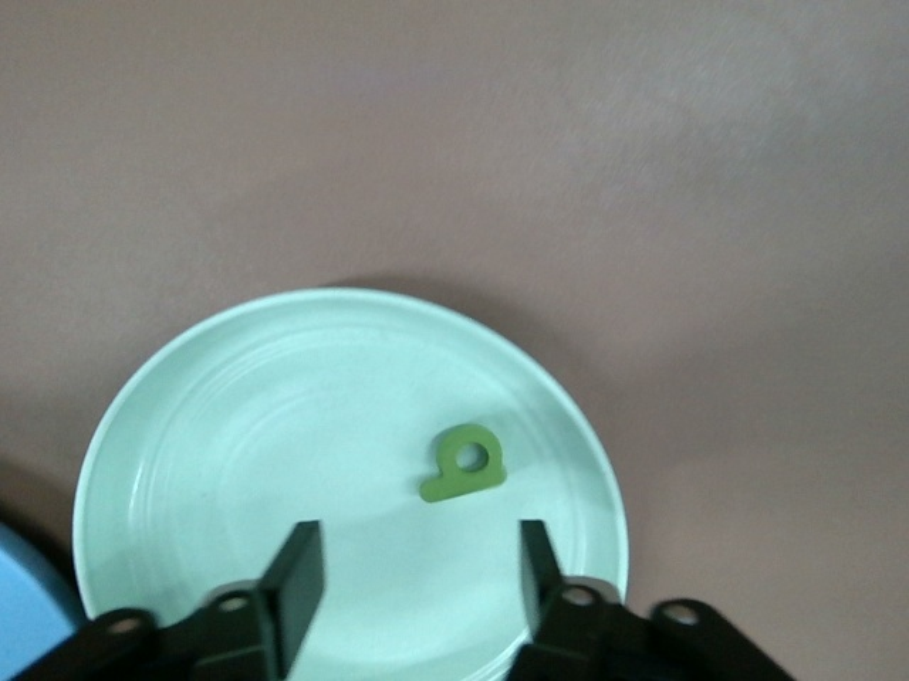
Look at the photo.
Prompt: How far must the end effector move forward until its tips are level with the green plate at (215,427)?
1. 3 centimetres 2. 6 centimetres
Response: 2. 6 centimetres

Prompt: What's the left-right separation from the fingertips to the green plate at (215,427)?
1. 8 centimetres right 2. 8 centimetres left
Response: 2. 8 centimetres left

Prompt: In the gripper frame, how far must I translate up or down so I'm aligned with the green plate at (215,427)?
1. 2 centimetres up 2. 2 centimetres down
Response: 1. 2 centimetres up

